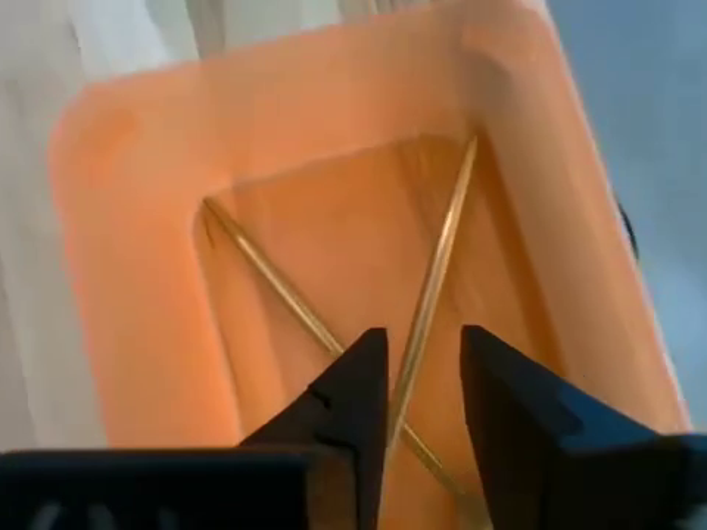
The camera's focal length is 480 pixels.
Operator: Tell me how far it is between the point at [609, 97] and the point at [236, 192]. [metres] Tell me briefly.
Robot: ~0.144 m
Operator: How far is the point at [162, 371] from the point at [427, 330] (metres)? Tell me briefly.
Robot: ~0.091 m
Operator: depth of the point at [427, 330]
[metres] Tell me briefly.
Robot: Maybe 0.168 m.
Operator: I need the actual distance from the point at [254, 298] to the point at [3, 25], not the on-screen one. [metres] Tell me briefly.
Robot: Roughly 0.144 m in a straight line.
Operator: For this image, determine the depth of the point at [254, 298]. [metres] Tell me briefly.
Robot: Roughly 0.173 m from the viewpoint.
